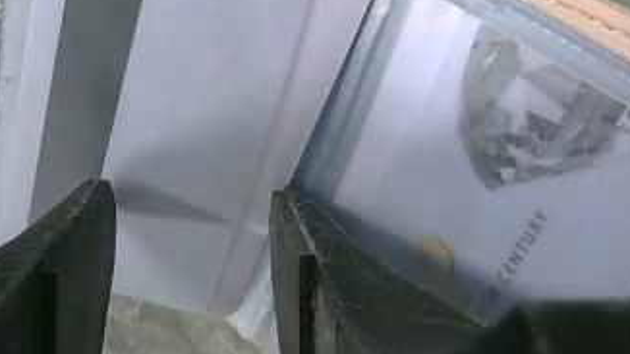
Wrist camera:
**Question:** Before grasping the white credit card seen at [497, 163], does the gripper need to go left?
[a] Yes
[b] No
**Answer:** b

